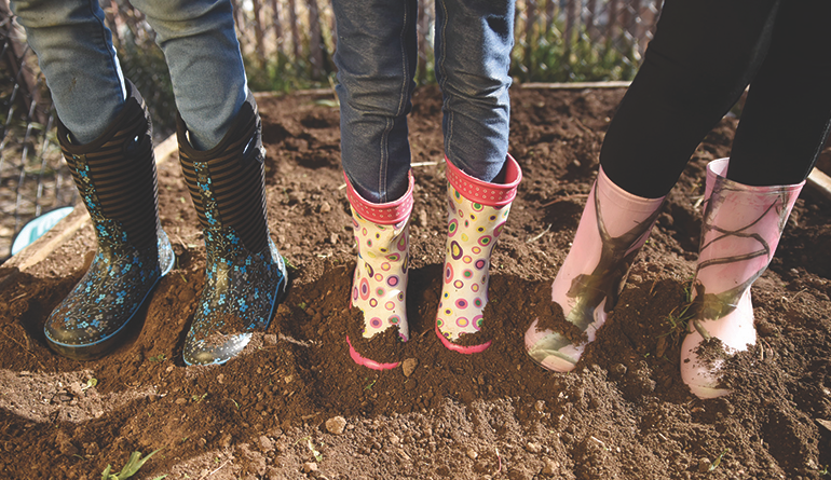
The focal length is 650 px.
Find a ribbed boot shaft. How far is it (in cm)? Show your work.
Location: (119, 173)
Edges: (130, 84), (132, 244)
Size in the image = sqrt((132 - 130)^2 + (244 - 84)^2) = 160 px
Physical size: about 18.4 cm
Depth = focal length * physical size / size in the image = 650 * 18.4 / 160 = 74.7 cm
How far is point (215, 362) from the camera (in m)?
0.728
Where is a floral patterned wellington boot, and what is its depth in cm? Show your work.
Location: (116, 232)
Edges: (94, 357), (133, 85)
Size in the image = sqrt((133 - 94)^2 + (357 - 85)^2) = 275 px
Physical size: about 32.6 cm
Depth = focal length * physical size / size in the image = 650 * 32.6 / 275 = 77.1 cm
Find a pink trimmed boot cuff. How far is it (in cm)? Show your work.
Location: (485, 187)
Edges: (447, 180), (516, 187)
Size in the image = sqrt((516 - 447)^2 + (187 - 180)^2) = 69 px
Physical size: about 7.1 cm
Depth = focal length * physical size / size in the image = 650 * 7.1 / 69 = 66.9 cm
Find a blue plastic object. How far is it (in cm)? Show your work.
Location: (38, 228)
Edges: (12, 247), (73, 207)
Size in the image = sqrt((73 - 12)^2 + (247 - 207)^2) = 73 px
Physical size: about 11.5 cm
Depth = focal length * physical size / size in the image = 650 * 11.5 / 73 = 102.4 cm
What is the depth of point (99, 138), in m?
0.704
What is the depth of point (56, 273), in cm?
89.0
